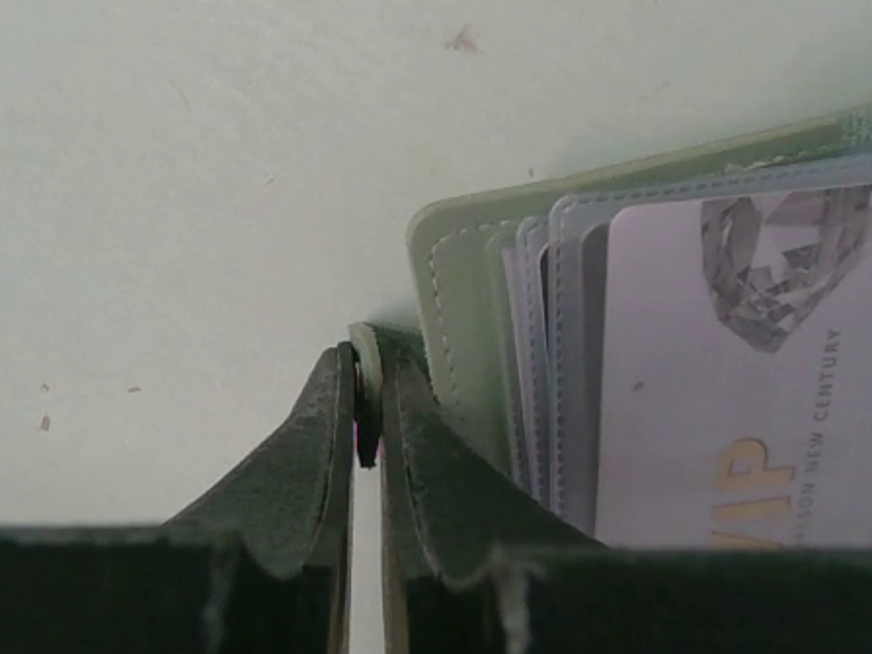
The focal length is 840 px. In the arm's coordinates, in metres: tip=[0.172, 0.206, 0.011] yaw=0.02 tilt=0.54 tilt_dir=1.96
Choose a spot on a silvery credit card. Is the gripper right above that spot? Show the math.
Silvery credit card: pixel (792, 297)
Where the gripper would land: (375, 351)
Gap right in the picture ~ 0.063 m
Gap up in the picture ~ 0.027 m
Picture right, in the arm's axes = (cos(yaw), sin(yaw)) = (cos(0.02), sin(0.02)) = (1.000, 0.020)
Picture up, in the arm's axes = (-sin(yaw), cos(yaw)) = (-0.020, 1.000)
Move = gap right * picture right + gap up * picture up = 0.063 * (1.000, 0.020) + 0.027 * (-0.020, 1.000) = (0.062, 0.028) m
Target = tip + move = (0.172, 0.206) + (0.062, 0.028) = (0.234, 0.234) m
Length of the move = sqrt(0.062**2 + 0.028**2) = 0.068 m
Lined up (within 0.02 m)? 0.068 >= 0.02, so no
